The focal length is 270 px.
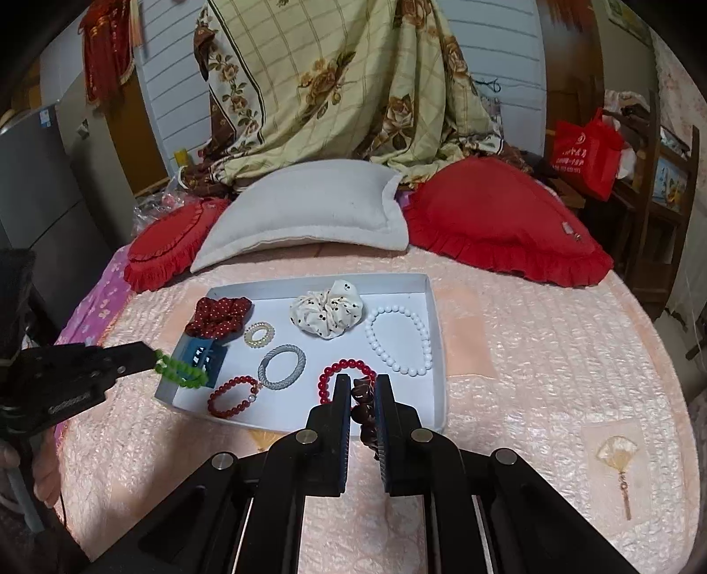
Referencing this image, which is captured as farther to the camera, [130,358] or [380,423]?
[130,358]

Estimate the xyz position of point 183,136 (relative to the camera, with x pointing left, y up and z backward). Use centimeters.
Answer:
(80.3, 74.5, -97.2)

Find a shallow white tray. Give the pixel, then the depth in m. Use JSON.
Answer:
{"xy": [435, 353], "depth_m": 0.272}

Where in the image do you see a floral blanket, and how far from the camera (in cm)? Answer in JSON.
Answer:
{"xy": [345, 89], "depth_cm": 70.5}

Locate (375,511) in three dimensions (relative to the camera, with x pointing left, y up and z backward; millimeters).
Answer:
(-19, -189, -173)

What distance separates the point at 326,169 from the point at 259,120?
24.49 inches

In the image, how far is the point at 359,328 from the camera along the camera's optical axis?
1.088ft

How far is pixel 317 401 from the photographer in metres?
0.265

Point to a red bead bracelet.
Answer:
(324, 381)

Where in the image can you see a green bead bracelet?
(181, 370)

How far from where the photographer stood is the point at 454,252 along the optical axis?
0.410 metres

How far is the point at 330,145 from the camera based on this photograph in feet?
2.476

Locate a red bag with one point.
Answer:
(583, 150)

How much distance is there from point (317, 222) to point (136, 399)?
0.404 m

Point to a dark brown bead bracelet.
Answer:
(363, 413)

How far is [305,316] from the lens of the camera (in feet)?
1.018

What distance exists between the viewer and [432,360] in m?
0.279

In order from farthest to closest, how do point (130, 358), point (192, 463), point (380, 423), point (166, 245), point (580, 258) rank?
point (166, 245) > point (580, 258) > point (192, 463) > point (130, 358) > point (380, 423)

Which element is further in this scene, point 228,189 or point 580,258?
point 228,189

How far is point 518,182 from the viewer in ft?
1.339

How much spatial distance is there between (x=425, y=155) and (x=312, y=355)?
0.822 m

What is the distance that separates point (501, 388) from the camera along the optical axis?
9.48 inches

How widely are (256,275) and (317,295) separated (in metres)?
0.163
